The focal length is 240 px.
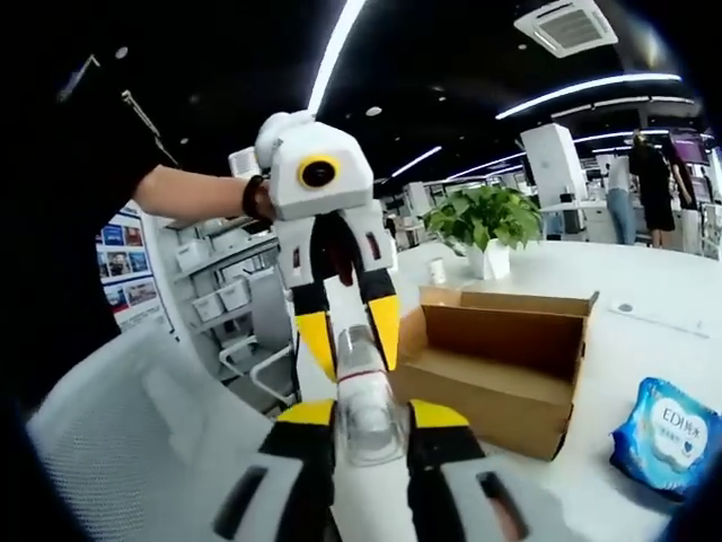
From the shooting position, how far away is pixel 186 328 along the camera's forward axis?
1.725m

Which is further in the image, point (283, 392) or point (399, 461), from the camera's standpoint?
point (283, 392)

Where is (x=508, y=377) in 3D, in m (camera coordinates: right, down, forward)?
(0.196, 0.125, 0.286)

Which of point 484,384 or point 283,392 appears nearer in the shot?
point 484,384

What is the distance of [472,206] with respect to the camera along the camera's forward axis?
1.934 feet

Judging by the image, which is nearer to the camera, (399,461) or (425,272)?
(399,461)

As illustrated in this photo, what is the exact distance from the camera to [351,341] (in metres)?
0.159

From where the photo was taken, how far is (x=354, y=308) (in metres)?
0.829

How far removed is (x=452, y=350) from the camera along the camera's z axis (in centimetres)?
40.5

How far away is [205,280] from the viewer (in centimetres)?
242.3

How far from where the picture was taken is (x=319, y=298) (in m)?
0.157

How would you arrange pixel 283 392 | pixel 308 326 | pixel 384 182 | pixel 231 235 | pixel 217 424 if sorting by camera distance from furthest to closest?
pixel 384 182
pixel 231 235
pixel 283 392
pixel 217 424
pixel 308 326

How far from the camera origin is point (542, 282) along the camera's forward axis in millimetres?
533

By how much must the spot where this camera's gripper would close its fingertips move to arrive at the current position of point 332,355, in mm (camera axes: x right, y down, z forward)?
(-36, -15, 18)

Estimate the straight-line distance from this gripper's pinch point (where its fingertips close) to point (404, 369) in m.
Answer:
0.167

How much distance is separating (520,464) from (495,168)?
6588 millimetres

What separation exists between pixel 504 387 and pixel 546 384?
0.062 meters

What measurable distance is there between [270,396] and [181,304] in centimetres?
163.1

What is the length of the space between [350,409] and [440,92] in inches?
152.29

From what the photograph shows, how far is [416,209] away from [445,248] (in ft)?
15.174

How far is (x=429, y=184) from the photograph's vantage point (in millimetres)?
5496

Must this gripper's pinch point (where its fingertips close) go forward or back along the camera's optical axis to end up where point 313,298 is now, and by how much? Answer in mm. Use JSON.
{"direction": "forward", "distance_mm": 29}

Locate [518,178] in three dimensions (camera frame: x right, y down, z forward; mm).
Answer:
(3755, -2870, 4761)

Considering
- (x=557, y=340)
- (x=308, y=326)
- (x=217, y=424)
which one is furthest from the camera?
(x=557, y=340)

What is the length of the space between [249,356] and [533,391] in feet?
7.726

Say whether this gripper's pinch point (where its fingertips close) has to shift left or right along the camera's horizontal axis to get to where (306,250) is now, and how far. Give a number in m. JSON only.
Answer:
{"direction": "left", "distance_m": 0.060}

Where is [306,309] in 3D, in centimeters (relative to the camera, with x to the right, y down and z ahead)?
(-4.3, 1.3, 15.4)
